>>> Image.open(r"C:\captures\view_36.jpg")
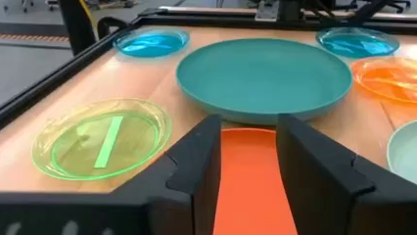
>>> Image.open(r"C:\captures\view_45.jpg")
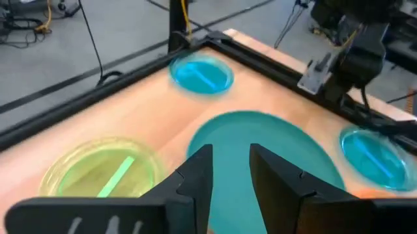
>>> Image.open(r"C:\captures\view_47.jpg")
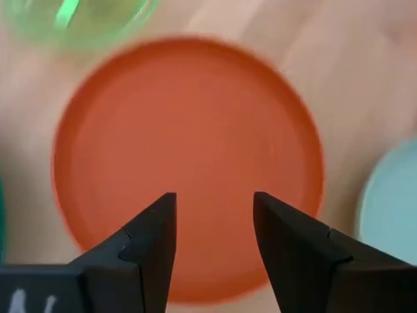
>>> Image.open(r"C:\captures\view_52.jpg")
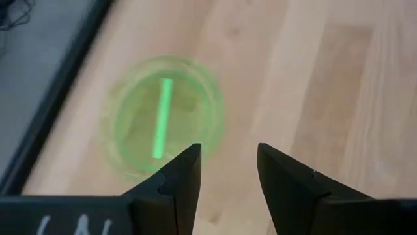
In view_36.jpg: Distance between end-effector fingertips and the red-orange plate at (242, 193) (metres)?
Around 0.216 m.
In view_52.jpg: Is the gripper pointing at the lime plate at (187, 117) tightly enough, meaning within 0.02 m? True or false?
False.
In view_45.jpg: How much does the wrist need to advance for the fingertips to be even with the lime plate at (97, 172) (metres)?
Around 0.164 m.
